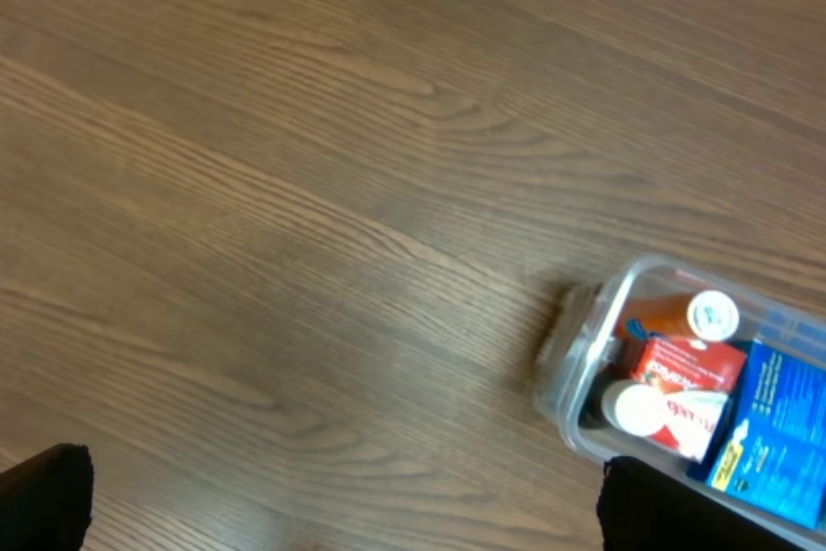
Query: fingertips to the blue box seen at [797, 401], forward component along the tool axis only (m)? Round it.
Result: 0.24 metres more.
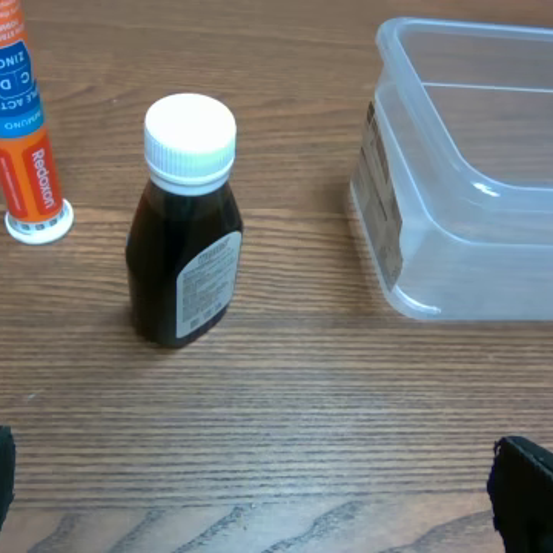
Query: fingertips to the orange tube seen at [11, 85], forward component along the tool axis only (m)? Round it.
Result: 0.14 metres more.
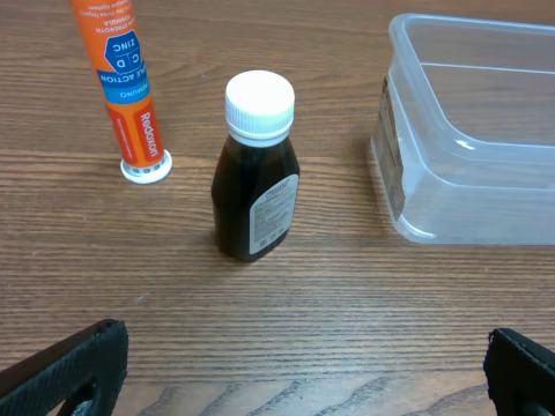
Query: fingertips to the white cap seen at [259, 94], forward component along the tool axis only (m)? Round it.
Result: 0.09 metres more.
